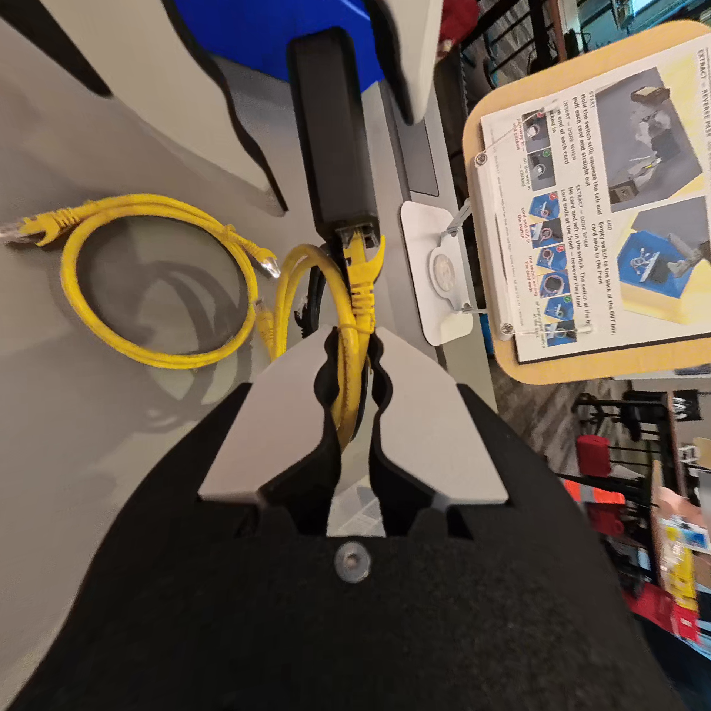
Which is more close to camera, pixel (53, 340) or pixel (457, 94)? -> Pixel (53, 340), I think.
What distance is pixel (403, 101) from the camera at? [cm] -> 10cm or so.
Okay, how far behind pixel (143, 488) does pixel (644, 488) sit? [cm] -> Estimated 206cm.
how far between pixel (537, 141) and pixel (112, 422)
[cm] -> 48cm
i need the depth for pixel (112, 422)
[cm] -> 20cm from the camera.
